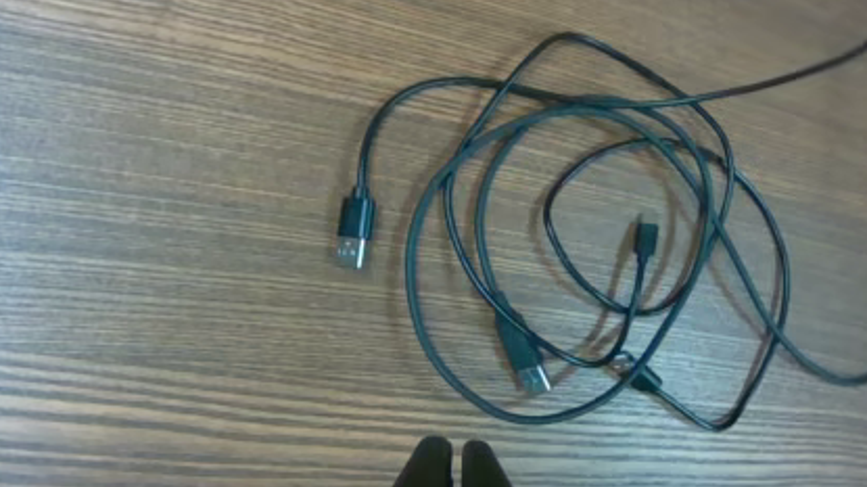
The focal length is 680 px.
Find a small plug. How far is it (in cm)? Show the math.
Position in the image: (358, 207)
Opposite edges: (350, 266), (359, 195)
Apparent span = √((359 - 350)² + (266 - 195)²) = 72 px
Actual span ≈ 3.0 cm
Distance from the camera = focal length × actual span / apparent span = 680 × 3.0 / 72 = 28.3 cm
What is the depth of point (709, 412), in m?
0.353
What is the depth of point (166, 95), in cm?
26.9
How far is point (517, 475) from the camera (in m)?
0.310
